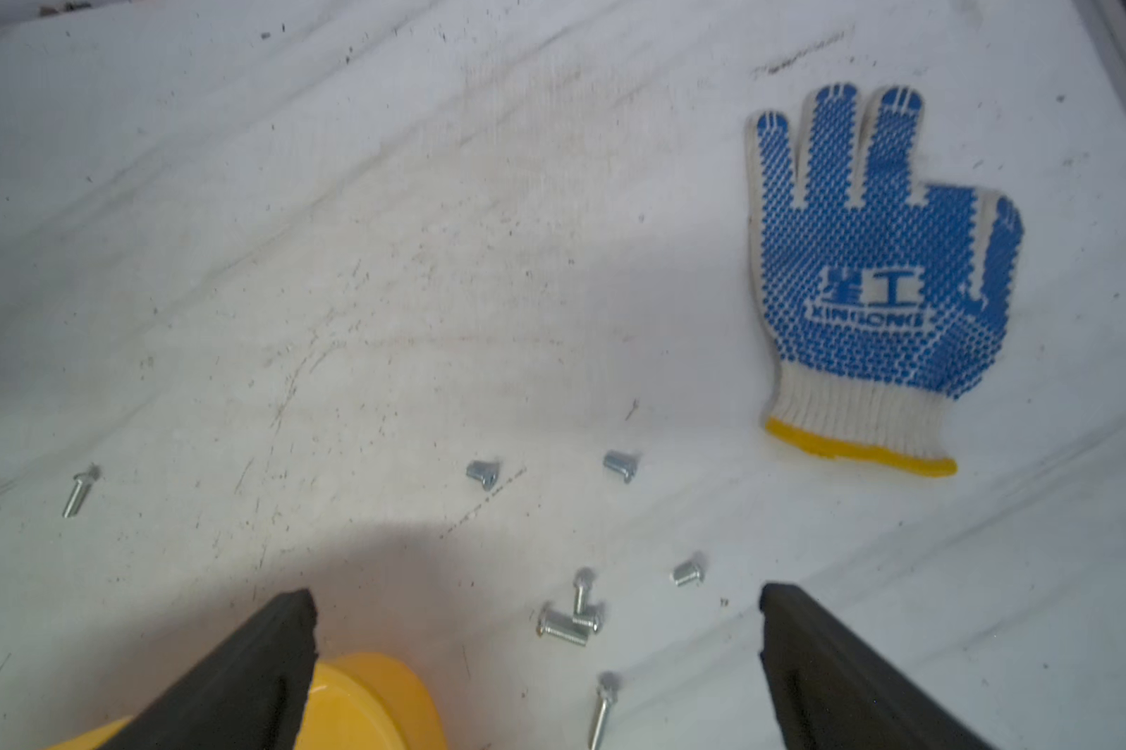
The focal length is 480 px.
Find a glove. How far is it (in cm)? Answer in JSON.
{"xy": [880, 254], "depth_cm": 24.1}
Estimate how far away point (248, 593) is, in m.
0.248
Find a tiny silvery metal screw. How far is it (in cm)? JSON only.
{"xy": [480, 471], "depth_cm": 24.9}
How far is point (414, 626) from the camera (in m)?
0.232
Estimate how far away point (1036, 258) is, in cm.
23.9
